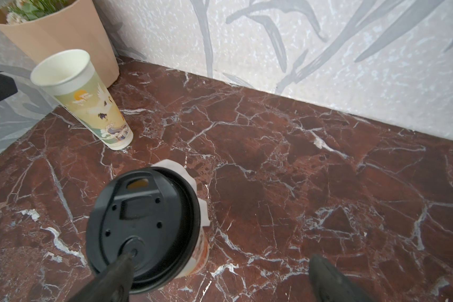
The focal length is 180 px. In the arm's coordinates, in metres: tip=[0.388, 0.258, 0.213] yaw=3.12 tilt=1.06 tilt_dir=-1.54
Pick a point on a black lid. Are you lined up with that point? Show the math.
Black lid: at (144, 217)
Going straight down, the gripper lands at: (233, 280)
Gap right in the picture ≈ -0.058 m
Gap up in the picture ≈ 0.029 m
Picture right, in the arm's axes = (cos(yaw), sin(yaw)) = (cos(3.12), sin(3.12)) = (-1.000, 0.022)
Picture up, in the arm's axes = (-sin(yaw), cos(yaw)) = (-0.022, -1.000)
Move = gap right · picture right + gap up · picture up = -0.058 · (-1.000, 0.022) + 0.029 · (-0.022, -1.000) = (0.057, -0.030) m
Goal = tip + move = (0.388, 0.258) + (0.057, -0.030) = (0.445, 0.228) m
Length of the move = √(0.057² + (-0.030)²) = 0.064 m
Lined up (within 0.02 m)? 0.064 ≥ 0.02, so no
